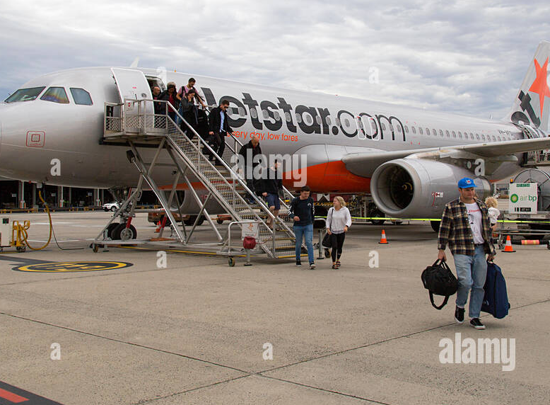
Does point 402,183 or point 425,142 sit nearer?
point 402,183

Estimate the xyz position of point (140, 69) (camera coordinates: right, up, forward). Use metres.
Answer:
(-3.39, 3.34, 15.31)

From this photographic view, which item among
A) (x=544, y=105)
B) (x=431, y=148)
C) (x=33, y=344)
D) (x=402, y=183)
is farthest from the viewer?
(x=544, y=105)

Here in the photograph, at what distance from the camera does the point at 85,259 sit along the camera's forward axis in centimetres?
1334

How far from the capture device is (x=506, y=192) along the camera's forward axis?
81.7ft

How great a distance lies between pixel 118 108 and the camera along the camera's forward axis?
14191 millimetres

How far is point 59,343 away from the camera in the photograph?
5911 mm

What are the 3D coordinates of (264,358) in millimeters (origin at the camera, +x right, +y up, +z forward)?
(-98, -1384, 5425)

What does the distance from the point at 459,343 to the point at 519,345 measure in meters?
0.59

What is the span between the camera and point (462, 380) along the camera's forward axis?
4.82 meters

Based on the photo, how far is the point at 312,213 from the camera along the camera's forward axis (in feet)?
41.2

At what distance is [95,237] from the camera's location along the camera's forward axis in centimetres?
2095

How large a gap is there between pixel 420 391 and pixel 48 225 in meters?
27.8

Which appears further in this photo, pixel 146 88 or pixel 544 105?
pixel 544 105

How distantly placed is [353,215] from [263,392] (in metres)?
26.7

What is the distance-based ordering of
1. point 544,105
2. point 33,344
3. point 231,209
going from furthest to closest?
point 544,105 → point 231,209 → point 33,344

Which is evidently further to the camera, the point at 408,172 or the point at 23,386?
the point at 408,172

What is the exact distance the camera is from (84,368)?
508cm

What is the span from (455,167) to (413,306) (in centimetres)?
1154

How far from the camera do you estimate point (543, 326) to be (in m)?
6.73

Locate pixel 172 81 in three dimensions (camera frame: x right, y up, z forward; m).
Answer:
(-2.64, 3.14, 15.74)

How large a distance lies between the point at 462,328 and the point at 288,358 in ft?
7.57

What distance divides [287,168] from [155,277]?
847 cm
